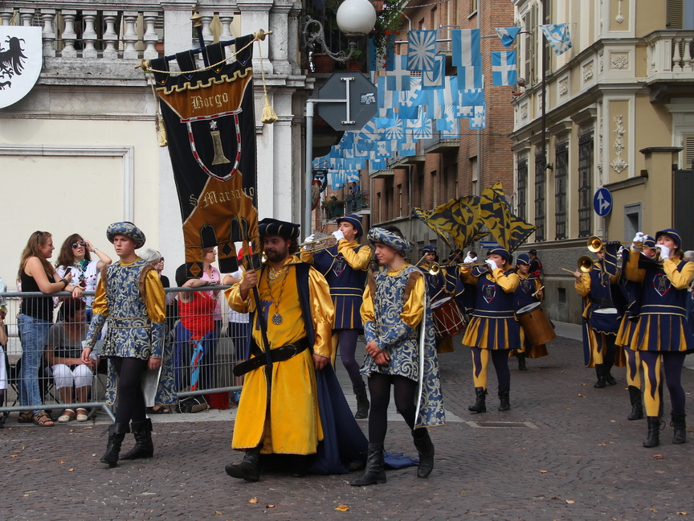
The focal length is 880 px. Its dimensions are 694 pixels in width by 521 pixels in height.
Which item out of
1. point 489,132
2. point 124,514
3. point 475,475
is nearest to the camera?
point 124,514

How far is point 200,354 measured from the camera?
896cm

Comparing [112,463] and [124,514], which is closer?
[124,514]

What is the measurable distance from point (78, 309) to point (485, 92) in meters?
24.1

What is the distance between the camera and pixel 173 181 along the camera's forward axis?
12.4 meters

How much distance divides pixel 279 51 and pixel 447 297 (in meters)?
4.24

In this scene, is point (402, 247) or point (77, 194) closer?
point (402, 247)

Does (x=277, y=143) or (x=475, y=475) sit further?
(x=277, y=143)

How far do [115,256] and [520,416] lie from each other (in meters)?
6.32

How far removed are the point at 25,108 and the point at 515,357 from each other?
865cm

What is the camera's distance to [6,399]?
8.54m

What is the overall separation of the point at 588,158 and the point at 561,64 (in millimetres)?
3156

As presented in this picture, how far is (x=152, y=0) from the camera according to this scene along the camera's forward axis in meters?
12.2

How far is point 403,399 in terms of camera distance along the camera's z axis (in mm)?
6257

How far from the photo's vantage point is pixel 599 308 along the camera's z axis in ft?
37.0

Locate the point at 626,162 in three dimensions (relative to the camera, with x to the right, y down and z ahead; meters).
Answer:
(6.43, -2.24, 20.44)

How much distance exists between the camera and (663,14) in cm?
2003

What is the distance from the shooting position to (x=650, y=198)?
17.8 metres

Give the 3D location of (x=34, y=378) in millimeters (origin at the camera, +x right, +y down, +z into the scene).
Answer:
(-3026, 1141, 8530)

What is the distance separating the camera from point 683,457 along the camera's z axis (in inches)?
280

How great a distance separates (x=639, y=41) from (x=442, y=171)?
1773cm

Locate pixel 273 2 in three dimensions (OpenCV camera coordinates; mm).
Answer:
(-1030, -3608, 12383)

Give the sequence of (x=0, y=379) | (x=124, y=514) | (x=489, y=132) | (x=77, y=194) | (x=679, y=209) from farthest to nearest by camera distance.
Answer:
(x=489, y=132) > (x=679, y=209) > (x=77, y=194) > (x=0, y=379) > (x=124, y=514)
